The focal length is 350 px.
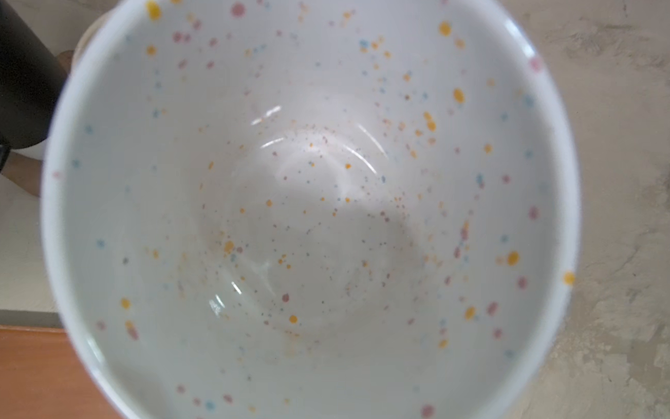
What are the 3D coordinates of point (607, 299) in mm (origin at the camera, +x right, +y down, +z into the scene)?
(202, 64, 281)

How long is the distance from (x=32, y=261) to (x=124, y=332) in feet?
0.939

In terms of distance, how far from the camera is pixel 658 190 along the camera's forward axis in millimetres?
305

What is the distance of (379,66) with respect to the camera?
3.23 inches

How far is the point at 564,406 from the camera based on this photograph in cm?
26.0

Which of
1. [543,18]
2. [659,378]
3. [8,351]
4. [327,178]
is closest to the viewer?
[327,178]

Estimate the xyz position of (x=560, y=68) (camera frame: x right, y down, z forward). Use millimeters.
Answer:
(192, -113, 328)

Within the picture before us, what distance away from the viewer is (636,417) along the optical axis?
261 mm

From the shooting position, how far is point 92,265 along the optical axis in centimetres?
5.7

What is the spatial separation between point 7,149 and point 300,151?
25.1 cm

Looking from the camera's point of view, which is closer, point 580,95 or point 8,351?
point 8,351

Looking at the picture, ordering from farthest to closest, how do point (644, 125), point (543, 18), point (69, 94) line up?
point (543, 18), point (644, 125), point (69, 94)

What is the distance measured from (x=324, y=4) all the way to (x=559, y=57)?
337mm

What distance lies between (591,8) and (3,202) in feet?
1.770

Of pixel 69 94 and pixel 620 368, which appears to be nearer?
pixel 69 94

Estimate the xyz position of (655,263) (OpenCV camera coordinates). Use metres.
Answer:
(0.241, 0.040, 0.290)

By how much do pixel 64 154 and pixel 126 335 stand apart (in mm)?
31

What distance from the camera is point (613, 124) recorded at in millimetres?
318

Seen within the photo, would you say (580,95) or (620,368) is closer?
(620,368)

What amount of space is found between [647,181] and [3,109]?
18.58 inches

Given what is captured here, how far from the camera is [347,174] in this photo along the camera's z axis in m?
0.123

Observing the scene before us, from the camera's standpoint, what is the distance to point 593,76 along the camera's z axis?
0.328m

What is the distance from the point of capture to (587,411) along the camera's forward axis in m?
0.260
